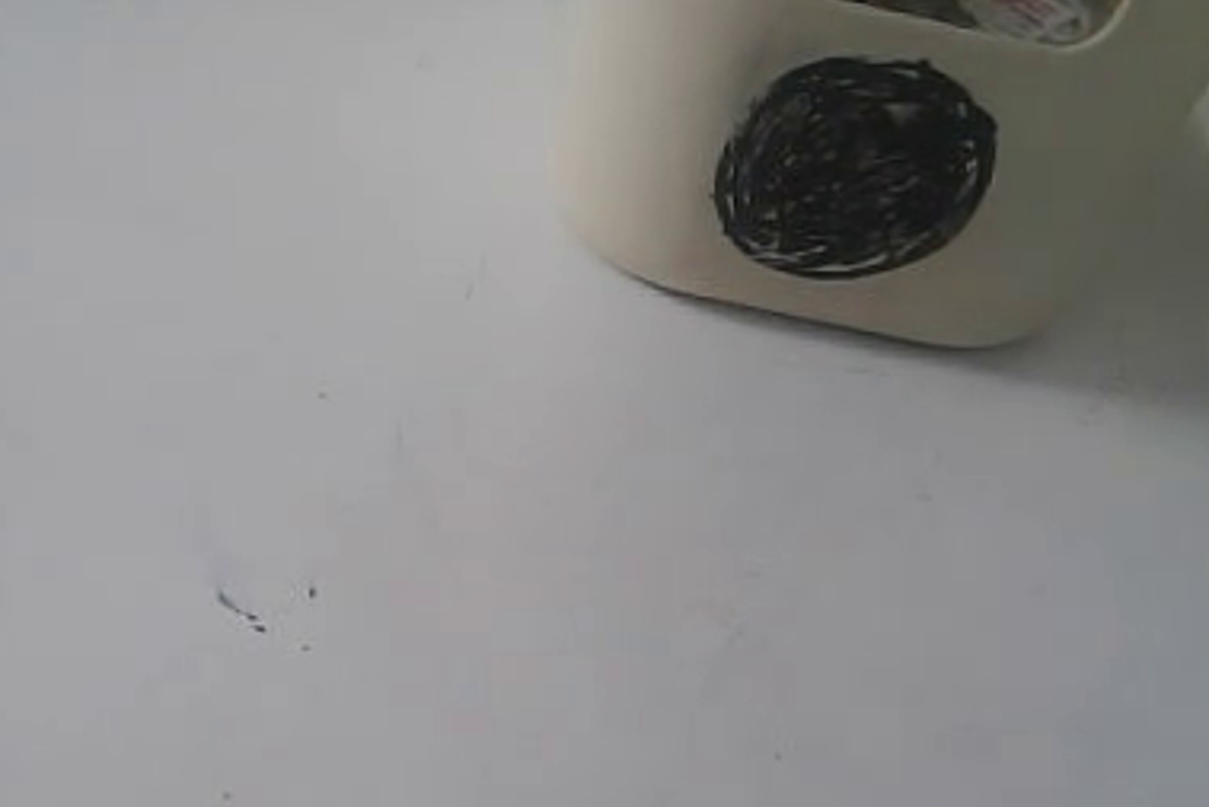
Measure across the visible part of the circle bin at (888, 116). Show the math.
True size ≈ 14.3 cm
Edges: (563, 119), (1185, 119)
Size in pixels = 1185 − 563 = 622 px
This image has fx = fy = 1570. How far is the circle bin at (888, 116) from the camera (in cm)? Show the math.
Distance from the camera = focal length × true size / size in pixels = 1570 × 14.3 / 622 = 36.1 cm
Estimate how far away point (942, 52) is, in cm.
33.6
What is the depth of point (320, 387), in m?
0.37
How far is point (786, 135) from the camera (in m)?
0.36
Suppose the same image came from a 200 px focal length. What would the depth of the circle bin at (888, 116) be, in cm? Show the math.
Distance from the camera = focal length × true size / size in pixels = 200 × 14.3 / 622 = 4.6 cm
